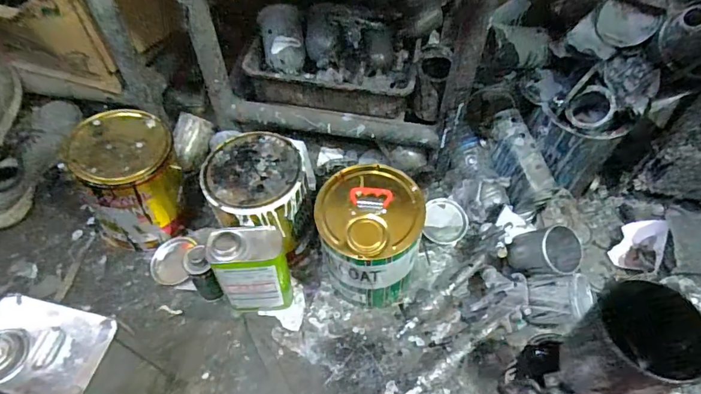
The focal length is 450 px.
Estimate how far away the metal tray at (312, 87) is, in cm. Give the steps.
Edges: (240, 65), (411, 94)
Physical size ≈ 33.2 cm
Size in the image = √((411 − 240)² + (94 − 65)²) = 173 px
Depth = focal length × physical size ÷ size in the image = 450 × 33.2 ÷ 173 = 86.4 cm
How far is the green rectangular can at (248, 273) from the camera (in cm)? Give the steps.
Edges: (210, 267), (289, 267)
Physical size ≈ 12.8 cm
Size in the image = 289 − 210 = 79 px
Depth = focal length × physical size ÷ size in the image = 450 × 12.8 ÷ 79 = 72.9 cm
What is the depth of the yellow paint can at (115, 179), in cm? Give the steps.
Edges: (123, 108), (124, 247)
Physical size ≈ 25.0 cm
Size in the image = √((124 − 123)² + (247 − 108)²) = 139 px
Depth = focal length × physical size ÷ size in the image = 450 × 25.0 ÷ 139 = 80.9 cm
